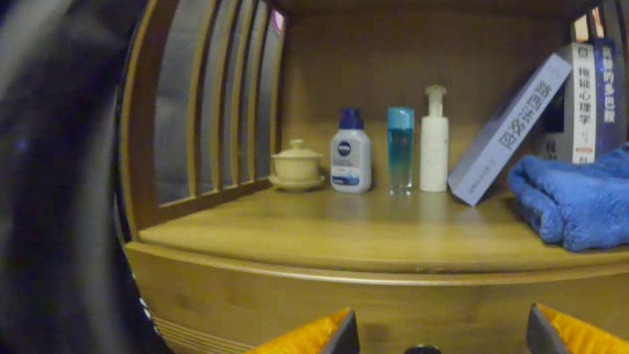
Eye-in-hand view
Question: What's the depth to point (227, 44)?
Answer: 15.8 in, roughly.

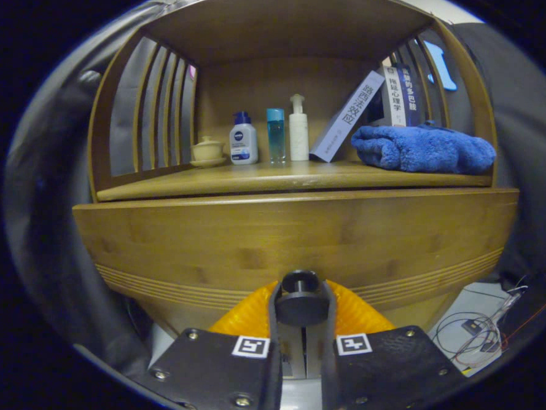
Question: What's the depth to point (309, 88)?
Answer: 17.7 in, roughly.

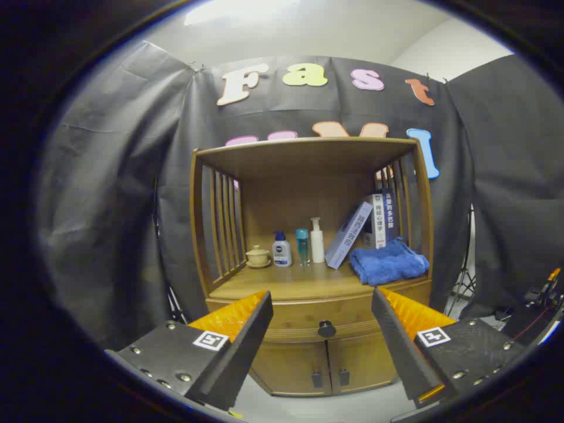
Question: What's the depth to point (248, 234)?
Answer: 29.4 in, roughly.

